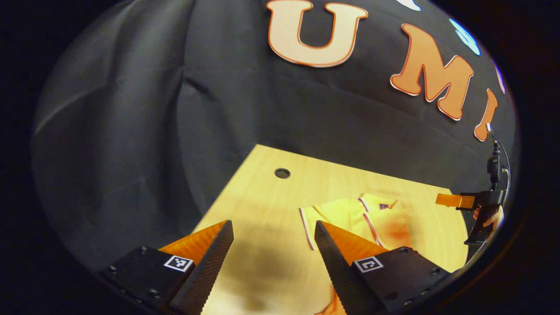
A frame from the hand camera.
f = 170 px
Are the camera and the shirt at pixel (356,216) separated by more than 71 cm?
nope

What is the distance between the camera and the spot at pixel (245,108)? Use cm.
It's roughly 58.9 cm from the lens.

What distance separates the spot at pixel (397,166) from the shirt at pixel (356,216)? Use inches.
13.9 in or so.

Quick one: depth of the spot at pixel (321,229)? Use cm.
13.0 cm from the camera.

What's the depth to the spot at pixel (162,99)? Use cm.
Around 42.7 cm.

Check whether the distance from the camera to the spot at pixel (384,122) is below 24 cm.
nope

